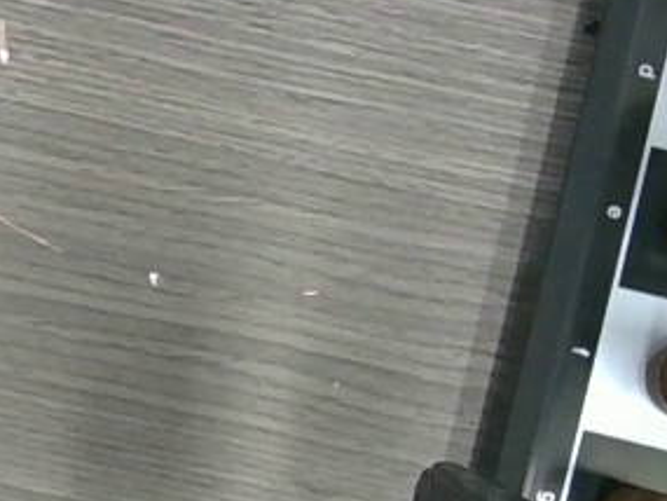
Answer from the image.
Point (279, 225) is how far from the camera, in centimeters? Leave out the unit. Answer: 24.0
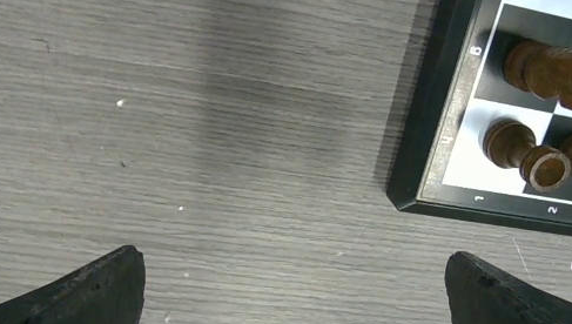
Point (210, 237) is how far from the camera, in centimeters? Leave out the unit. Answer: 20.4
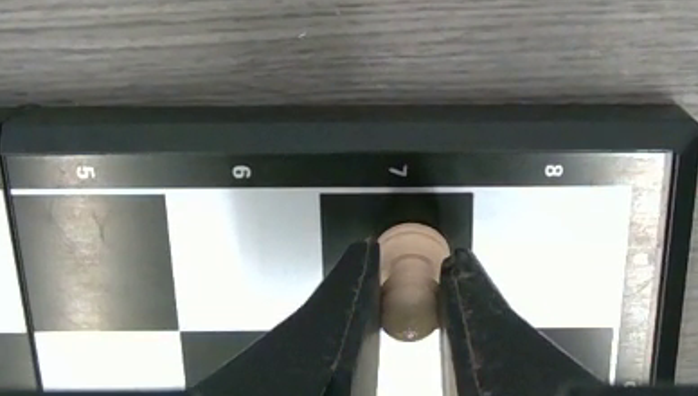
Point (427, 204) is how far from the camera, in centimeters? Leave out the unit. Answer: 16.0
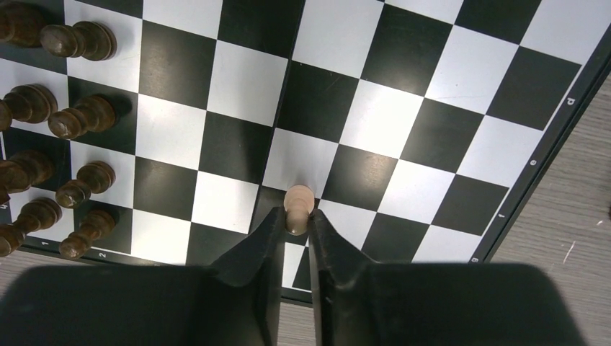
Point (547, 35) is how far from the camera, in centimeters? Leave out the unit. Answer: 13.3
